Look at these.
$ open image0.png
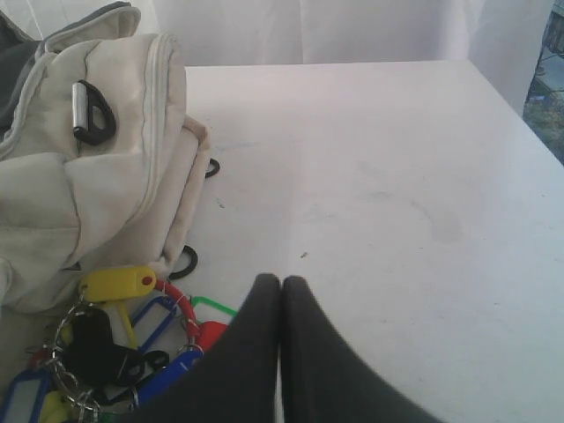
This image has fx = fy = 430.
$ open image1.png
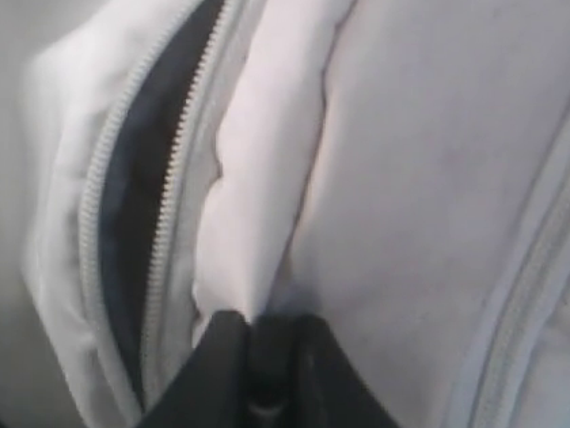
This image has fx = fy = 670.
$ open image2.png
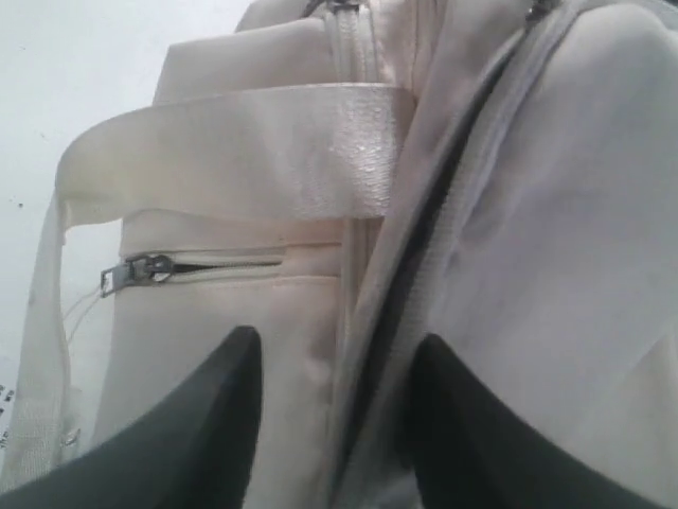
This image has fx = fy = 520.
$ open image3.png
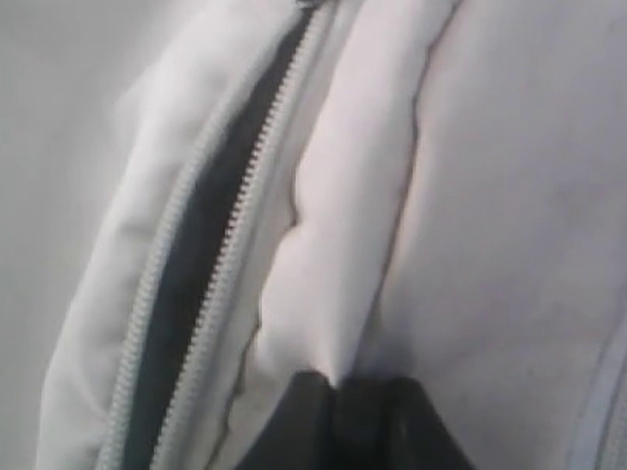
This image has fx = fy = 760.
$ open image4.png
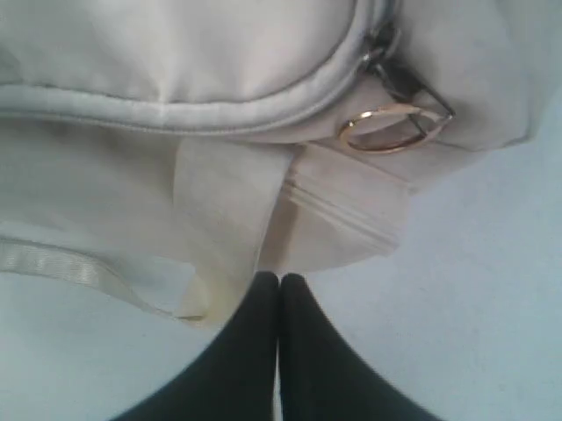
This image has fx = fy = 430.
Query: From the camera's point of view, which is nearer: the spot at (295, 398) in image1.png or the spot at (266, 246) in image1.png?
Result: The spot at (295, 398) in image1.png.
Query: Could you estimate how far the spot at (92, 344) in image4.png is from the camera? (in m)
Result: 0.273m.
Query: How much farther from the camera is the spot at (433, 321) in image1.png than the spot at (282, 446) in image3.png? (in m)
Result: 0.040m.
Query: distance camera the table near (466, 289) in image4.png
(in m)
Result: 0.287m.
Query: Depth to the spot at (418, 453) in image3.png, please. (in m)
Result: 0.089m.
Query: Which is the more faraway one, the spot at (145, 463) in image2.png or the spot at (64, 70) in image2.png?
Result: The spot at (64, 70) in image2.png.
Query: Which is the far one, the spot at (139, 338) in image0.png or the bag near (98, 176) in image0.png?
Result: The spot at (139, 338) in image0.png.
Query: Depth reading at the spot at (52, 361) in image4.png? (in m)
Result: 0.273m.
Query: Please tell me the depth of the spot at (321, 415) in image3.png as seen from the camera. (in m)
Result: 0.099m.
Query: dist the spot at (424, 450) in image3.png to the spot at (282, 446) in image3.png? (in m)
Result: 0.017m.
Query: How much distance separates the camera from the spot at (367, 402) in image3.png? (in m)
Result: 0.105m.
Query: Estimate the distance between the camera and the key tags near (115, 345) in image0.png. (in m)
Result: 0.272m.
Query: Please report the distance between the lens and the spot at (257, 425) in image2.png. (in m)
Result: 0.114m.
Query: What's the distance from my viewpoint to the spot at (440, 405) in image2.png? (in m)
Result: 0.092m.
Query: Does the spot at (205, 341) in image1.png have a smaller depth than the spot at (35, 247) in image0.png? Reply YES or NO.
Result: YES.
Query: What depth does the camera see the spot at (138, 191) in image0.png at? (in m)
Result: 0.257m.
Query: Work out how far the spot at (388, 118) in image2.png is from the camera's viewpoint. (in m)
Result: 0.125m.
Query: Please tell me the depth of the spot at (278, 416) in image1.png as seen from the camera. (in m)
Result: 0.098m.
